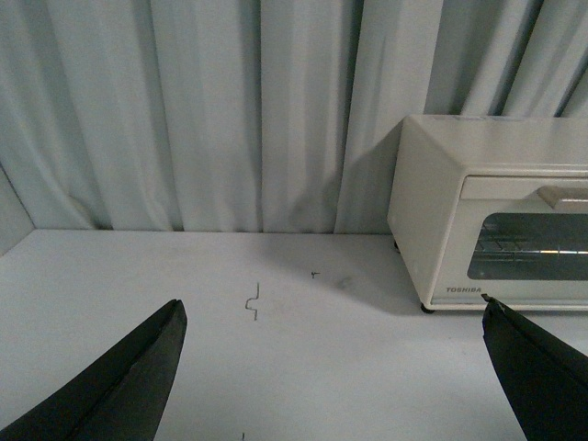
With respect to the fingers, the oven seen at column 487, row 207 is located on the right.
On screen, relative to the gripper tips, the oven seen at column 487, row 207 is higher.
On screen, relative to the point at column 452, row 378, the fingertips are higher.
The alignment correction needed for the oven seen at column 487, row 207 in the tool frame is 7.1 inches to the right and 3.7 inches down.
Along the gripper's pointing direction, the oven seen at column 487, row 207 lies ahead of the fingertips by 9.4 inches.
